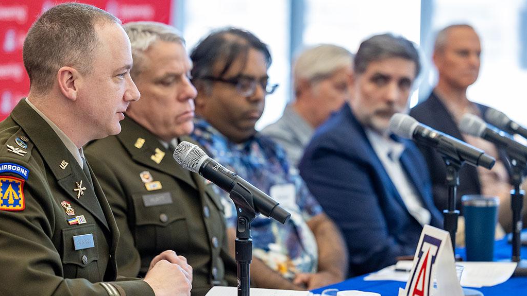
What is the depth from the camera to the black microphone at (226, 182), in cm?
321.3
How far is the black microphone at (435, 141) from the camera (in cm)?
436.7
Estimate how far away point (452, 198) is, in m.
4.367
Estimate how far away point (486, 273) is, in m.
4.695
